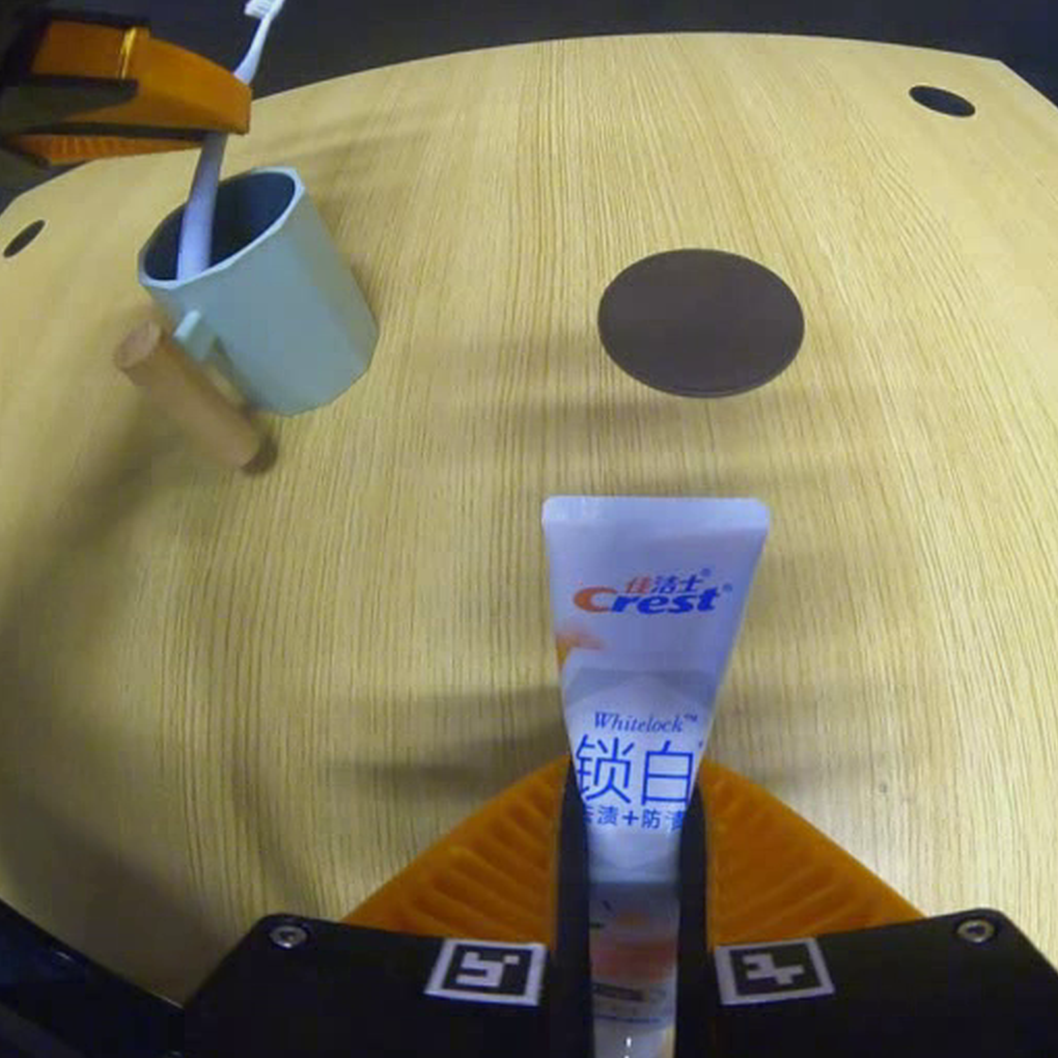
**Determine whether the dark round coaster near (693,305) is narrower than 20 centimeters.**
yes

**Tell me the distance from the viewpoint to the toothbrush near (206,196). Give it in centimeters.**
19.2 centimeters

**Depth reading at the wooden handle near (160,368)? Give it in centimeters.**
18.4 centimeters

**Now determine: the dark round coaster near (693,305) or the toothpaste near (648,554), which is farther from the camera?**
the dark round coaster

